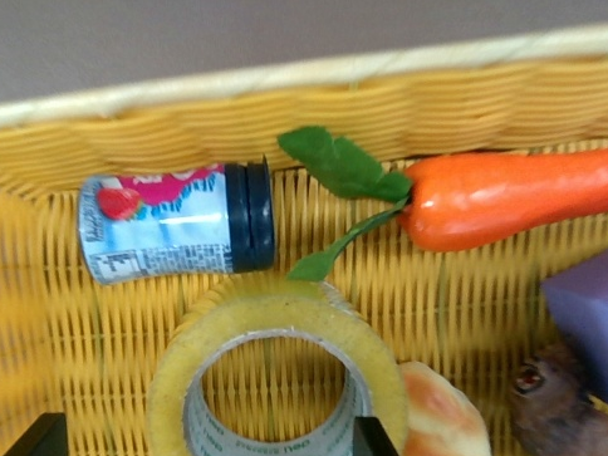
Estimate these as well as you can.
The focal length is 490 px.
**What do the fingertips have to move, sideways, up/down and forward/back, to reach the yellow basket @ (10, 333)?
a: 10.3 centimeters to the left / 1.1 centimeters up / 7.4 centimeters forward
b: 10.3 centimeters to the right / 1.1 centimeters up / 7.4 centimeters forward**
a: 10.3 centimeters to the left / 1.1 centimeters up / 7.4 centimeters forward

